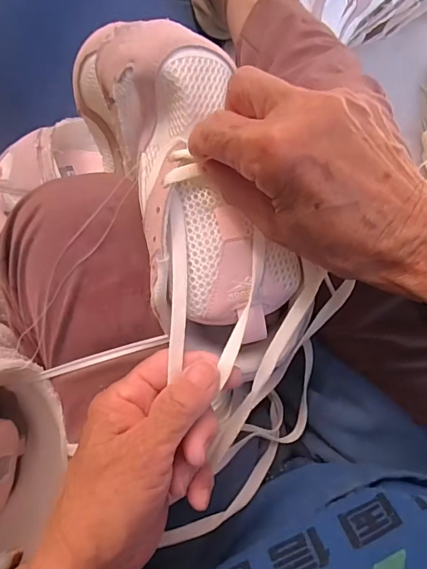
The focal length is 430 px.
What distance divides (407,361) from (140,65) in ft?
0.803

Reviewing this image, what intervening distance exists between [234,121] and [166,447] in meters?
0.151

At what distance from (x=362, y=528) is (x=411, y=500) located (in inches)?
1.16

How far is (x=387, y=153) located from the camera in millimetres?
182

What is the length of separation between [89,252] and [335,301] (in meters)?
0.157

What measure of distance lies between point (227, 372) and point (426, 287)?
0.105 metres

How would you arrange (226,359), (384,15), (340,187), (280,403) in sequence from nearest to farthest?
(340,187) < (226,359) < (280,403) < (384,15)

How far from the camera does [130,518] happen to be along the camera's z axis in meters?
0.183

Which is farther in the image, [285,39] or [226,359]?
[285,39]

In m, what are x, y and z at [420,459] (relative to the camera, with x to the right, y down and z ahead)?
(0.137, 0.116, 0.282)

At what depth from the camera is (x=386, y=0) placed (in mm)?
502

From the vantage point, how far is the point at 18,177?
45.6cm

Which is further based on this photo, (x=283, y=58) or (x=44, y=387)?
(x=283, y=58)

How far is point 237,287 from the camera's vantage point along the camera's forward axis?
0.796 ft

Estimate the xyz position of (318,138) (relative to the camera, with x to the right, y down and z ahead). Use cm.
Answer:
(4.1, -5.7, 16.8)

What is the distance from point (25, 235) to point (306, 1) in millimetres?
401

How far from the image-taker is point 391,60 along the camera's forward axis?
62.7 centimetres

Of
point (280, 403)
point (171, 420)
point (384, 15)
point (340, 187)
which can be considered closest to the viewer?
point (340, 187)

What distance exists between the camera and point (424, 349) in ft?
0.909

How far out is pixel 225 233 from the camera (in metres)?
0.244

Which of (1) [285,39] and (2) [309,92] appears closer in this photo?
(2) [309,92]

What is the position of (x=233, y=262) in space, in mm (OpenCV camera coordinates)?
(11, -12, 243)

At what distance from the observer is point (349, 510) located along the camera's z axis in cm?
23.1
